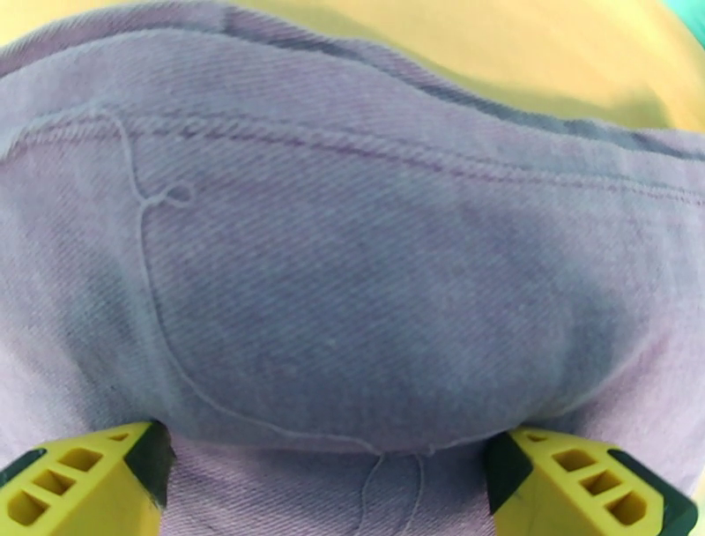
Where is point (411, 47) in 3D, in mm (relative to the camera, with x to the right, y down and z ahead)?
(24, -68, 96)

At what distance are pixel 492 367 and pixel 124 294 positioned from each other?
10.3 centimetres

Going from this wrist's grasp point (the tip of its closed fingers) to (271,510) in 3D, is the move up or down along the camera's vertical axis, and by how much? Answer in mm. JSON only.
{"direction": "down", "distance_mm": 28}

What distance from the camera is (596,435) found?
0.10m

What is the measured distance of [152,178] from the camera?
85 mm

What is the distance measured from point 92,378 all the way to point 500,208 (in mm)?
133

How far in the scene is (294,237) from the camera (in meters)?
0.09

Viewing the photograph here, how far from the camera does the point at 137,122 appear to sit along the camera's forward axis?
8.1 centimetres

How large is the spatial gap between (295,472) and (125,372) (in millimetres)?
61

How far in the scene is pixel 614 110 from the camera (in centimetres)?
9.7

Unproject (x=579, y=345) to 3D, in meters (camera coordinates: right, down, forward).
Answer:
(0.073, 0.022, 0.089)

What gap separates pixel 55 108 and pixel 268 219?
0.08 metres

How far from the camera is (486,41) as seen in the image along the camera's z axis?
0.10m

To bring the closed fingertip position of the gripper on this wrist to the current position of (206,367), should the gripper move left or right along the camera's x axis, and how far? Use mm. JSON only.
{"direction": "left", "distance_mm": 36}

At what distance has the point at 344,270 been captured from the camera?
8.8 cm

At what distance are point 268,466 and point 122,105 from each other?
0.11 metres

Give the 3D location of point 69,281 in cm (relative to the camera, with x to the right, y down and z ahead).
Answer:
(-8.1, 0.3, 9.3)

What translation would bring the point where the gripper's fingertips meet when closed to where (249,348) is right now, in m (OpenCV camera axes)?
(-0.023, -0.029, 0.001)

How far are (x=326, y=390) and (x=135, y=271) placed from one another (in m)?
0.06

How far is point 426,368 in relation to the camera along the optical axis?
89mm

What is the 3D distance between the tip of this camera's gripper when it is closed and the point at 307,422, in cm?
1.2

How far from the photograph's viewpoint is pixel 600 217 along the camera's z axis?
90 millimetres
